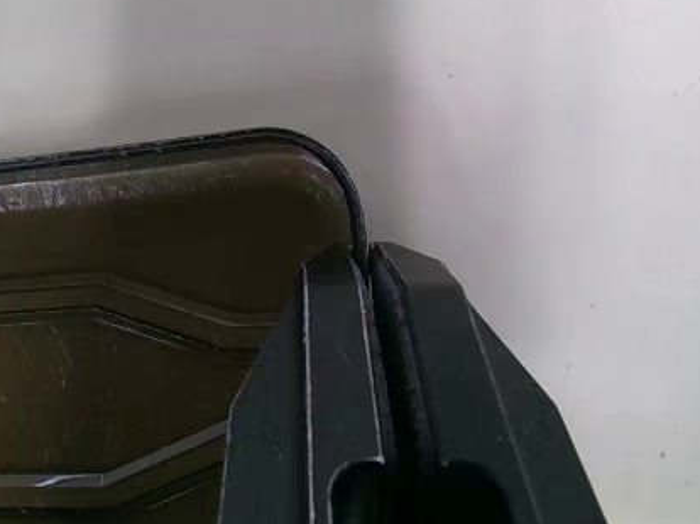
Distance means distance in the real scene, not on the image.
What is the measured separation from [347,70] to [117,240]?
4.8 centimetres

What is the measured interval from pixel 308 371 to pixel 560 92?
6.8 cm

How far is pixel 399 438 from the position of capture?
0.219 feet

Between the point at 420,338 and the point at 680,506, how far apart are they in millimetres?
62

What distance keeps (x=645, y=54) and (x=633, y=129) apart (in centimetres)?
1.2

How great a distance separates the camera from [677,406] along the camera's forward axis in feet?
0.354

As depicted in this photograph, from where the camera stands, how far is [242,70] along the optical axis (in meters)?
0.112

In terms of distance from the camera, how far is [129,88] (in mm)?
115

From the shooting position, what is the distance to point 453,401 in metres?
0.066

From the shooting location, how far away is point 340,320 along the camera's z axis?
0.074 m

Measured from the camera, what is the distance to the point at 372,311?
0.078 m

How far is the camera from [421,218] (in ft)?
0.360

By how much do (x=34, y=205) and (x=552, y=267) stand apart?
0.085 m

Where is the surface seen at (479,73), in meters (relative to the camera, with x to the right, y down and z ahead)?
(0.021, -0.031, 0.110)

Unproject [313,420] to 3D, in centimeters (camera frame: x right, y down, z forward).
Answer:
(-0.4, 1.5, 6.3)

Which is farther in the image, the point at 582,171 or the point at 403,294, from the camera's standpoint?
the point at 582,171

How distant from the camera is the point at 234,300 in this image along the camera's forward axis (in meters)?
0.102

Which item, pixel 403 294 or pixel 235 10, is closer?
pixel 403 294

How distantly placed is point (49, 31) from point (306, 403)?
94 mm

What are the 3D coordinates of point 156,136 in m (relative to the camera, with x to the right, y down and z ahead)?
(-0.034, -0.022, 0.114)
